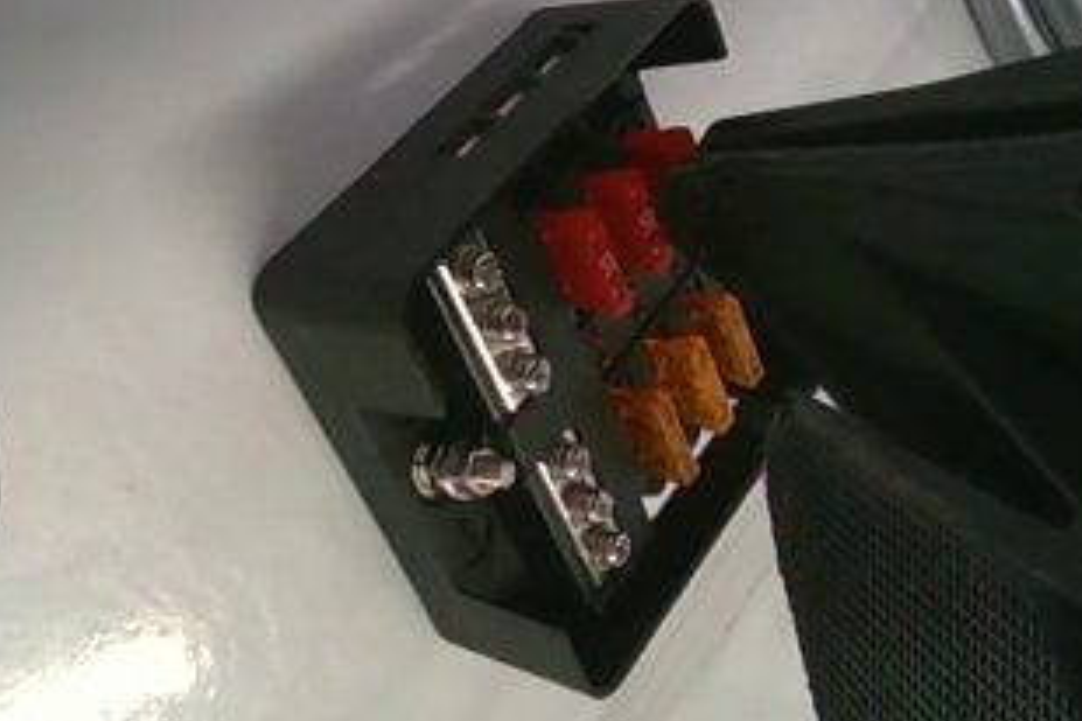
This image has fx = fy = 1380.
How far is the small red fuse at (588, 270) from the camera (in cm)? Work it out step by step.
True size ≈ 1.7 cm
Endpoints: (565, 212), (606, 313)
Size in pixels = sqrt((606 - 565)^2 + (313 - 212)^2) = 109 px
Distance from the camera = focal length * true size / size in pixels = 1380 * 1.7 / 109 = 21.5 cm
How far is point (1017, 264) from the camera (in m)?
0.17
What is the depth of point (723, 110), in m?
0.29
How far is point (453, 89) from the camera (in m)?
0.23
